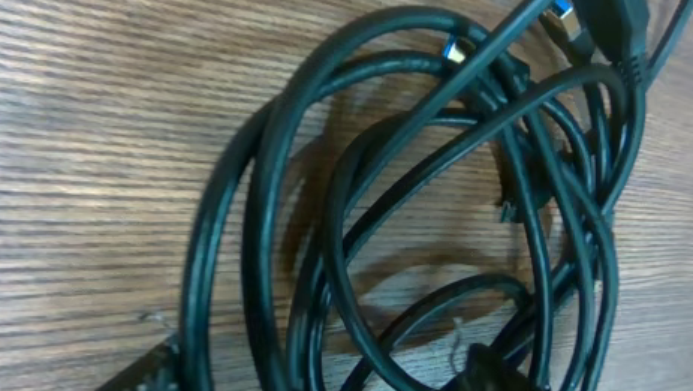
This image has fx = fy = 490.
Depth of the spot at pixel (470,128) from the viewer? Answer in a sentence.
The spot at pixel (470,128) appears at a camera distance of 13.7 cm.

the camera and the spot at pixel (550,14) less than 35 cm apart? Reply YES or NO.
YES

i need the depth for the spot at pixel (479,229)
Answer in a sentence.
The spot at pixel (479,229) lies at roughly 17.6 cm from the camera.

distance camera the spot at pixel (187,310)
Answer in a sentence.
In camera coordinates, the spot at pixel (187,310) has a depth of 8.6 cm.

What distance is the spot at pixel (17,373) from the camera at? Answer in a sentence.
Seen from the camera, the spot at pixel (17,373) lies at a depth of 10.6 cm.

